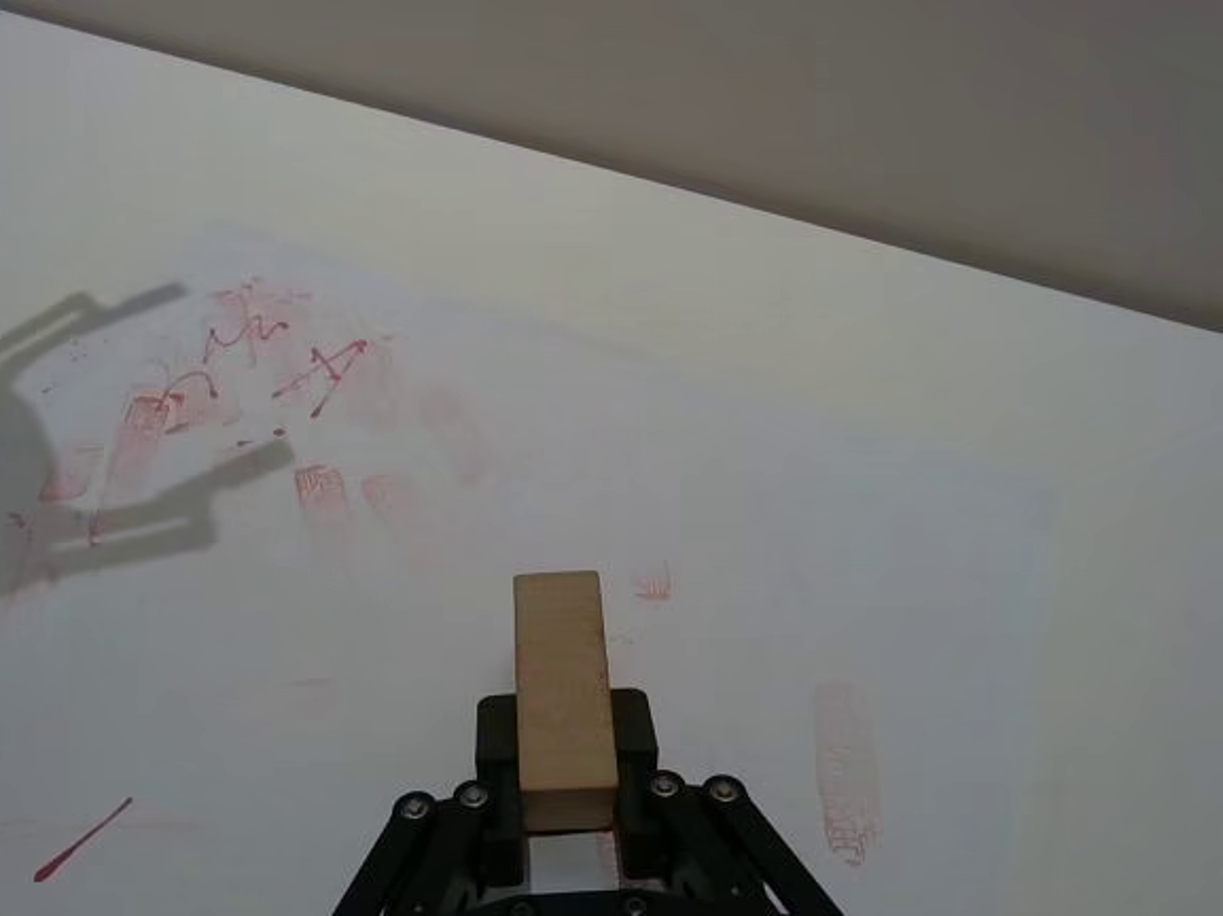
For the paper and the stamp, whose distance to the camera is larger?
Answer:
The paper is deeper.
Can u tell how long the stamp is
Answer:
Roughly 5.0 centimeters.
Before I pick it up, is the stamp wider than 4 centimeters? (Y/N)
Answer:
N
Distance between the stamp at (564, 683) and the paper at (757, 488) please
Answer:
8.6 centimeters
